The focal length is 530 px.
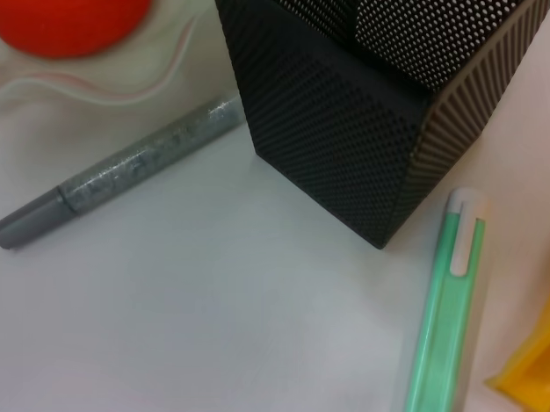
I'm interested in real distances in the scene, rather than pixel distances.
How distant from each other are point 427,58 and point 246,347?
13.1 cm

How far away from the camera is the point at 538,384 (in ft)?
0.439

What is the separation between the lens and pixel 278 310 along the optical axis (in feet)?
0.687

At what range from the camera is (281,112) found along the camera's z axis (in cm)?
17.8

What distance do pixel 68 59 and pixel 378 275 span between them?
180 mm

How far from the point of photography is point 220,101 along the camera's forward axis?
24.4 centimetres

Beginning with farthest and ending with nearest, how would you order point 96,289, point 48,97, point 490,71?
point 48,97 → point 96,289 → point 490,71

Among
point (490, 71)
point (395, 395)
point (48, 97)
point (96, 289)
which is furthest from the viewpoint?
point (48, 97)

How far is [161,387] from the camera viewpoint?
203 millimetres

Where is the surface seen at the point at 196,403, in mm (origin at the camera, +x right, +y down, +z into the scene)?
(-29, 74, 199)

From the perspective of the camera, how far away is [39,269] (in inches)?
8.93

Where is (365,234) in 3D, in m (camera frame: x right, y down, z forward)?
(0.036, 0.012, 0.211)

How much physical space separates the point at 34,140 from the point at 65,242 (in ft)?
0.183

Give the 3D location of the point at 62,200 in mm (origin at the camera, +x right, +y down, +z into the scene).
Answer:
(-88, -2, 225)

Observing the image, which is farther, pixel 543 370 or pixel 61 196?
pixel 61 196

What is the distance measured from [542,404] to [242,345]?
0.107 meters

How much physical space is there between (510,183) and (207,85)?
0.140 meters

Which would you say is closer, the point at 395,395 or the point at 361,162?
the point at 361,162

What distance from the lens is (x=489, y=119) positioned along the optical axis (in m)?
0.232

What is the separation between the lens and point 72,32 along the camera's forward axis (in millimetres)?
241

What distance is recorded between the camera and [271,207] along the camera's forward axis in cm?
22.6

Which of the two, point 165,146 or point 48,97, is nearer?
point 165,146

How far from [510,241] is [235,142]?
122 millimetres
